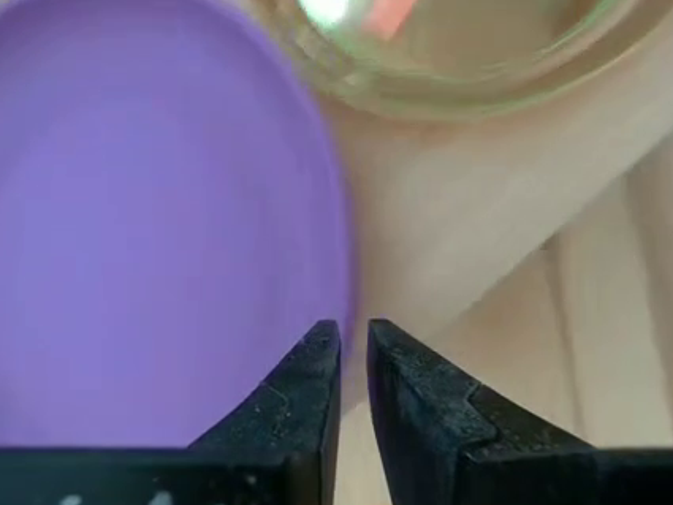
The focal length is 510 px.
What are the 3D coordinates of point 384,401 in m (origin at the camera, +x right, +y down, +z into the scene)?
(0.008, 0.026, 0.091)

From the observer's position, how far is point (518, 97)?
0.553 feet

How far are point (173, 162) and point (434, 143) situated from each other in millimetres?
91

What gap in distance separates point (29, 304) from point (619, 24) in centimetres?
22.8

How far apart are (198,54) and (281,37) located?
33 mm

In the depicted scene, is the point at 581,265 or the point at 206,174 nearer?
the point at 206,174

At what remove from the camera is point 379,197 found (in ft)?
0.579

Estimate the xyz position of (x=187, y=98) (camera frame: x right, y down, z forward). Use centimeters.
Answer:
(-5.2, -5.3, 17.5)

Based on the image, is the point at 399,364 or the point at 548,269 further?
the point at 548,269

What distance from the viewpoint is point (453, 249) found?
170mm

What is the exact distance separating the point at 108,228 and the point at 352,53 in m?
0.109

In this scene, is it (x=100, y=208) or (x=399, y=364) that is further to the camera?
(x=100, y=208)

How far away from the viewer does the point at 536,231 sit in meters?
0.165

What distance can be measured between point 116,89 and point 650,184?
274 millimetres

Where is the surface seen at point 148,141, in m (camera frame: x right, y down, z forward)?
(-0.068, -0.040, 0.182)

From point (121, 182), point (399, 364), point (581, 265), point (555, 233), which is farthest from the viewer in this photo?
point (581, 265)

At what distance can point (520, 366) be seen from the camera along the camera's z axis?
0.298m

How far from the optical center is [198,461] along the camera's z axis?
3.5 centimetres

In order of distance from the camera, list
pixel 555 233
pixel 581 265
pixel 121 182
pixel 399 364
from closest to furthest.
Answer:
pixel 399 364 → pixel 555 233 → pixel 121 182 → pixel 581 265

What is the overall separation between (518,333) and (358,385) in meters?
0.160

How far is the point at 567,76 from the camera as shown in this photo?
0.543 ft

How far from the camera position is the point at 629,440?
282 millimetres

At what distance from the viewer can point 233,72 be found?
166 mm
